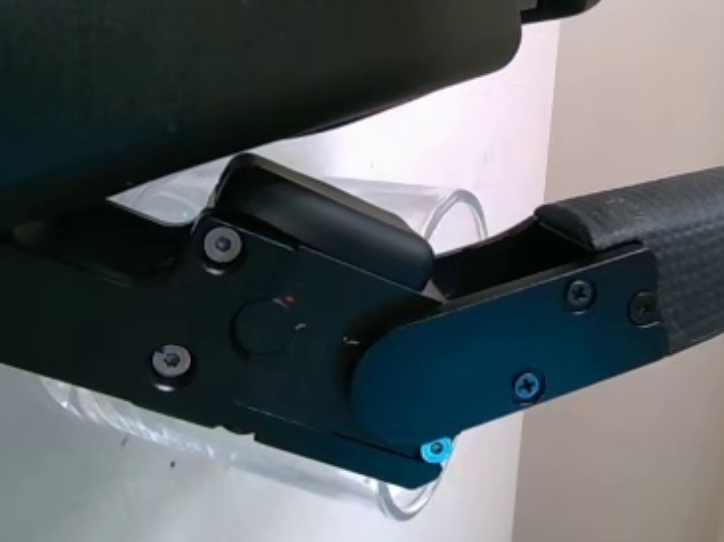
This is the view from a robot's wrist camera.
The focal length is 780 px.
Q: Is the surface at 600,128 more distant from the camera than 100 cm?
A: No.
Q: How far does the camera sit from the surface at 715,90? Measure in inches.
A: 22.1 in.
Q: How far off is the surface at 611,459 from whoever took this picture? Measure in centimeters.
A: 75.8 cm.
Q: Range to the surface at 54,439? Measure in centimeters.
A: 18.0 cm.
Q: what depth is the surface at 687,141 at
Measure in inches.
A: 23.0 in.
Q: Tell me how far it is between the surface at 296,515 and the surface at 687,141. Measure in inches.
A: 17.7 in.
